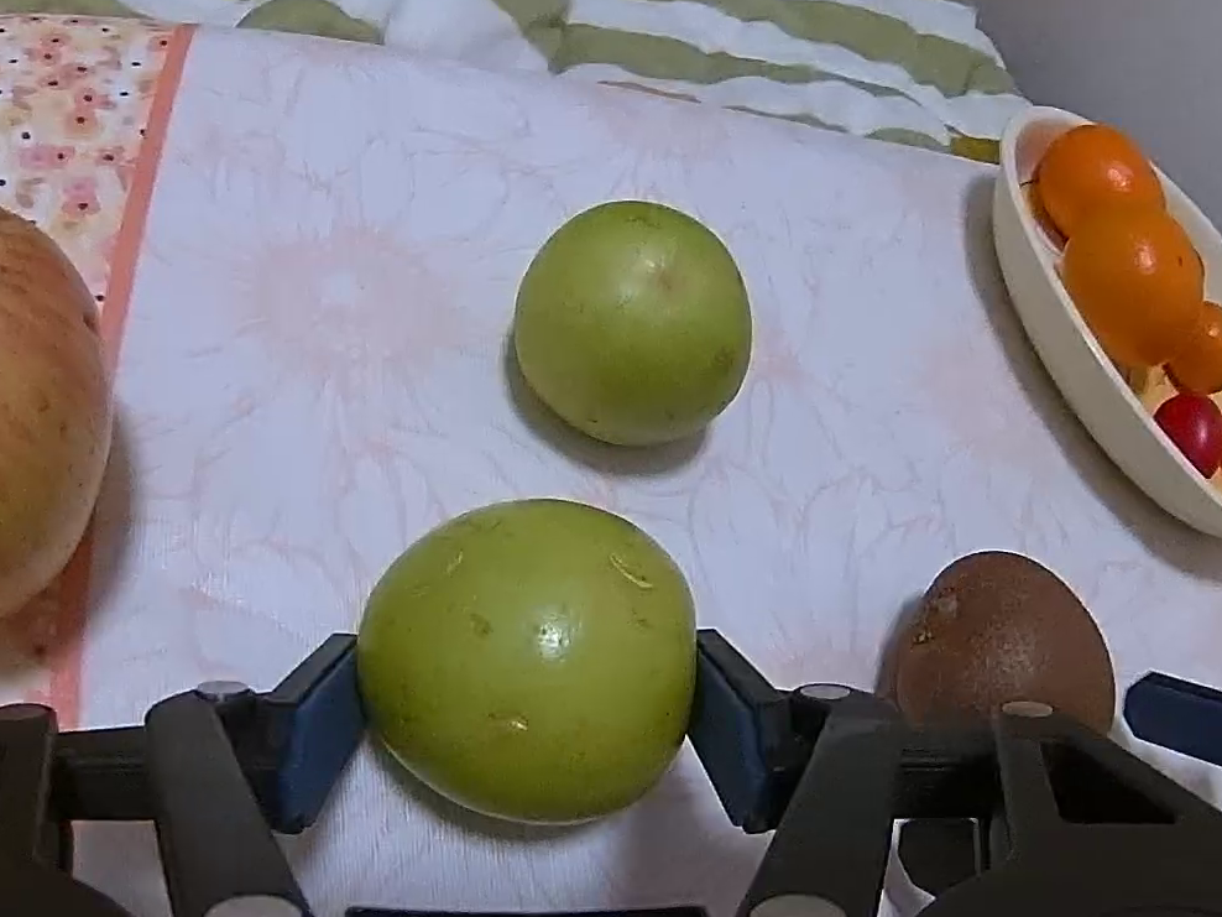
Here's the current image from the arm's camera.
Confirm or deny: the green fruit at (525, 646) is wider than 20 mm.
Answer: Yes.
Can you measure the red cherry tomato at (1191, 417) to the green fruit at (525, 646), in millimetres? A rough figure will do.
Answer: Around 261 mm.
